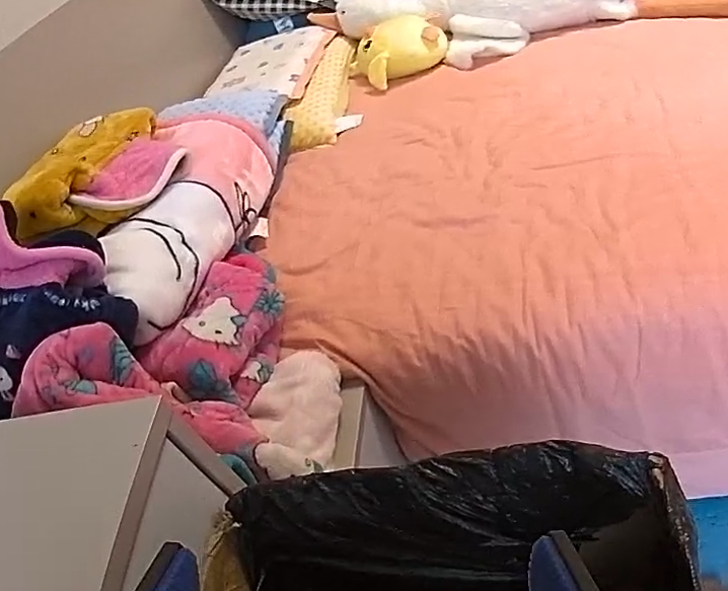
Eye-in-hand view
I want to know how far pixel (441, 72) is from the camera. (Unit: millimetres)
1276 mm.
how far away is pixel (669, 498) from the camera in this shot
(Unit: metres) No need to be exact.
0.31 m.
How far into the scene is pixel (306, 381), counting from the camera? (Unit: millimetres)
747 mm.
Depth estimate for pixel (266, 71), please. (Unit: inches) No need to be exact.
54 in.
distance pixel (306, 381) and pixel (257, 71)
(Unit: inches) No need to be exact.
37 in.
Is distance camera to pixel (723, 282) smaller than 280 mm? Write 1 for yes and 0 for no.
0
